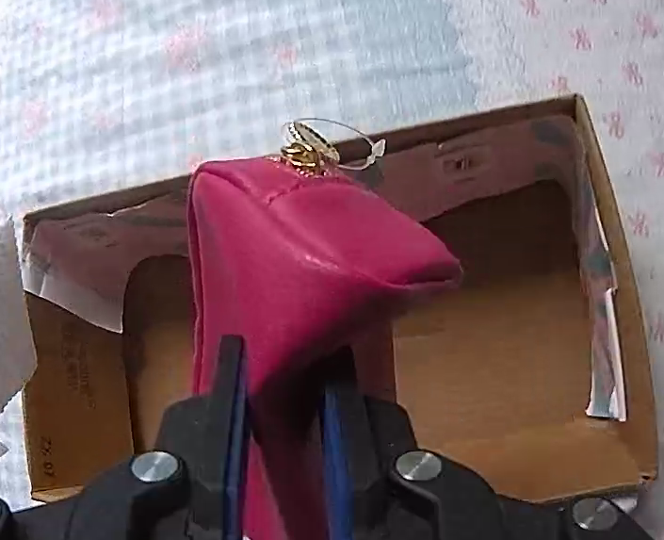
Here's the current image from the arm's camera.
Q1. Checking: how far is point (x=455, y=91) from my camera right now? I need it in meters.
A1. 0.343 m.

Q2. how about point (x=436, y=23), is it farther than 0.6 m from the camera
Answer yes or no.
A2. No.

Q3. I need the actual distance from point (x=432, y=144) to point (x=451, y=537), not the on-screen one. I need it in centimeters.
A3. 20.7 cm.

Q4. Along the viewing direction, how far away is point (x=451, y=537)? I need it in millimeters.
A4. 66 mm.

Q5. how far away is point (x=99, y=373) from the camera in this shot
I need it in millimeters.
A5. 347 mm.

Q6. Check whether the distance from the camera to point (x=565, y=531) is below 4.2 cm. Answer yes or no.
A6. No.

